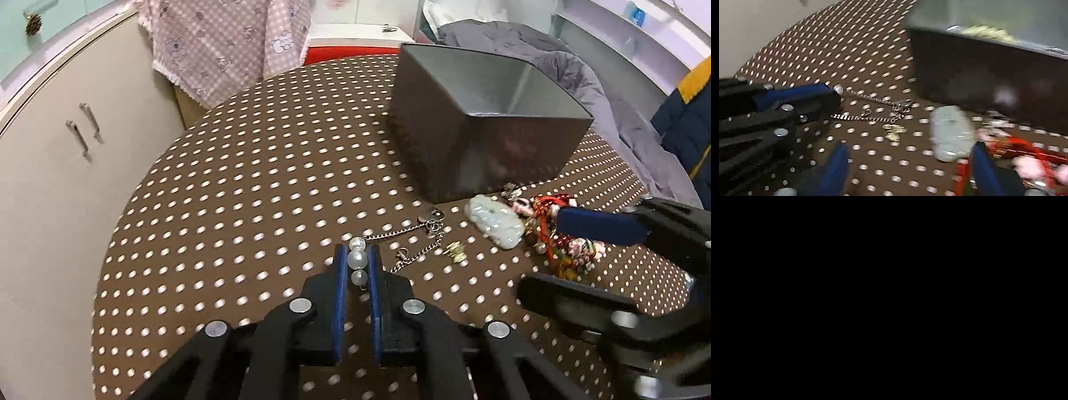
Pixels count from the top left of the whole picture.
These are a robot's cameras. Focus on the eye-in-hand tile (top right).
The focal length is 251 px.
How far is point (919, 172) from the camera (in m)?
0.153
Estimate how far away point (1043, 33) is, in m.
0.203
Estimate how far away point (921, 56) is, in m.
0.162
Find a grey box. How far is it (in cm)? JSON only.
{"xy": [1016, 70], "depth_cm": 13.6}
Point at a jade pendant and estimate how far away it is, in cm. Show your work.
Pixel: (951, 133)
Opposite edges: (930, 137), (975, 128)
Span in the image = sqrt((975 - 930)**2 + (137 - 128)**2) = 46 px
Actual span ~ 3.1 cm
Depth = focal length * actual span / span in the image = 251 * 3.1 / 46 = 16.9 cm
